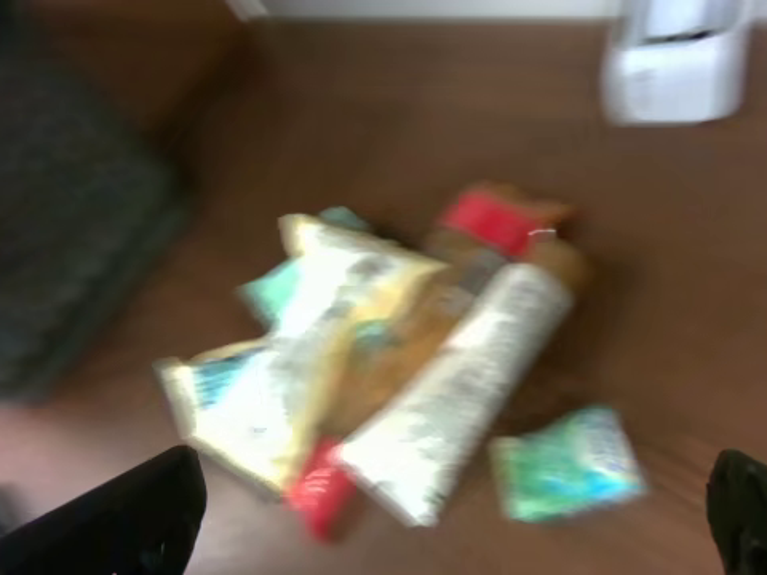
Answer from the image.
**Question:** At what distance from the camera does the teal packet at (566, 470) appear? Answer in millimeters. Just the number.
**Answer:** 307

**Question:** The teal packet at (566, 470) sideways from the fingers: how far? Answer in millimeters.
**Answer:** 66 right

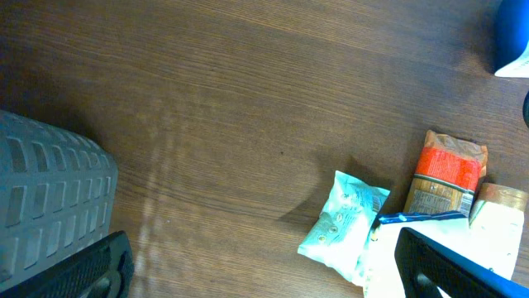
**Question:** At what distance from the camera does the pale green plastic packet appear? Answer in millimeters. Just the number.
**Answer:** 332

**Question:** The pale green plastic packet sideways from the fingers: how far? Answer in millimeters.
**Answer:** 84 right

